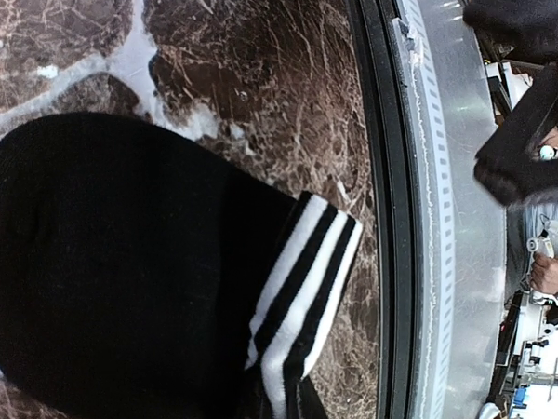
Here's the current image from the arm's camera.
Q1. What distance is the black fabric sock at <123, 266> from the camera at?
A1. 6.7 cm

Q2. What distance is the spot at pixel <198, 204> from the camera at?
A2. 8.3 cm

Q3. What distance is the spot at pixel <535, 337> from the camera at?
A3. 64.8 cm

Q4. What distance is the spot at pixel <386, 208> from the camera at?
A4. 16.0 cm

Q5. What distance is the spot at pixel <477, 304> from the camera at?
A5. 31.0 cm

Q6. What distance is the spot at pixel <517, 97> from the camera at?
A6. 65.3 cm

